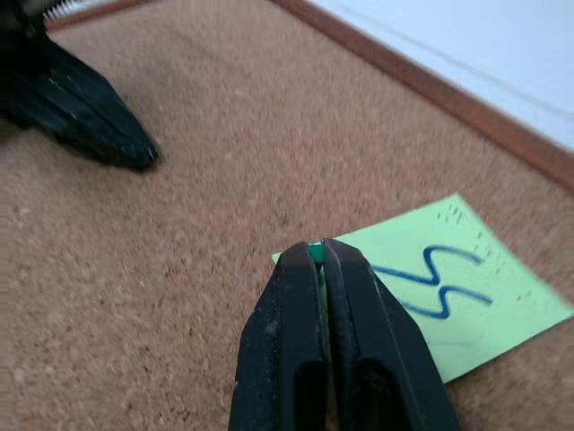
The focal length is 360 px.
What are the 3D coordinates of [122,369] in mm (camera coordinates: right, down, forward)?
(-46, 44, 101)

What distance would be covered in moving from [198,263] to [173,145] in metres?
0.064

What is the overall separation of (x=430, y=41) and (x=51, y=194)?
0.763 feet

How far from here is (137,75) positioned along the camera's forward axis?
19.4cm

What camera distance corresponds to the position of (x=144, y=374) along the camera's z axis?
10.0 cm

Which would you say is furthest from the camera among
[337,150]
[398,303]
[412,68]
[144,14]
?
[144,14]

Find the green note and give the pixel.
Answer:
(448, 296)

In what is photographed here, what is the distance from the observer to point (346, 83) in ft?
0.592

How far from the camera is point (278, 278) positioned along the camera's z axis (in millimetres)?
80

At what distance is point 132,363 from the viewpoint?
0.102m

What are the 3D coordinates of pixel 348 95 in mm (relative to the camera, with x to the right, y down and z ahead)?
(32, -59, 174)

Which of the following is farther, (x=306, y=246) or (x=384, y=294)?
(x=306, y=246)

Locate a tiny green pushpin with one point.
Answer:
[316,254]

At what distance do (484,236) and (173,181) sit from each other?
0.119m

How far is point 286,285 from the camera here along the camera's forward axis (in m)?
0.074

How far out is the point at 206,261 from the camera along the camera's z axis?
0.121 meters

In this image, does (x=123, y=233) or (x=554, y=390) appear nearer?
(x=554, y=390)

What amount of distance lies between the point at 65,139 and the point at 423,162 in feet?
0.479

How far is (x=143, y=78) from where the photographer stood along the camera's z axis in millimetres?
191
